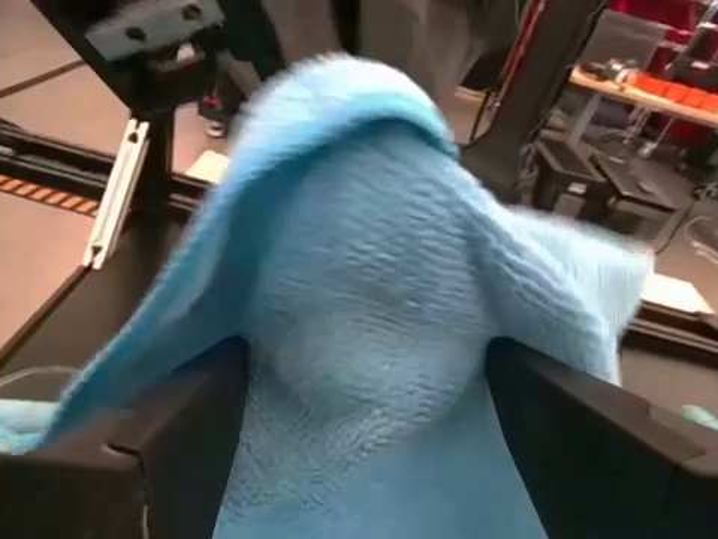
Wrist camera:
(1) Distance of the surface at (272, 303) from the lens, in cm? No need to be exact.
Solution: Close to 9 centimeters.
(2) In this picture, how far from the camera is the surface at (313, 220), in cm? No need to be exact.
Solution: Depth: 9 centimeters.
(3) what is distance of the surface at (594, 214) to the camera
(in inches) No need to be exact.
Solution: 83 inches, roughly.
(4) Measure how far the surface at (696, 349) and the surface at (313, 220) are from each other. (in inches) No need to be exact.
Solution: roughly 25 inches
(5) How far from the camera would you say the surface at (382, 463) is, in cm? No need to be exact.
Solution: About 10 centimeters from the camera.
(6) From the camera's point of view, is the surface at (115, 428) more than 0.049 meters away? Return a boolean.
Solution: True
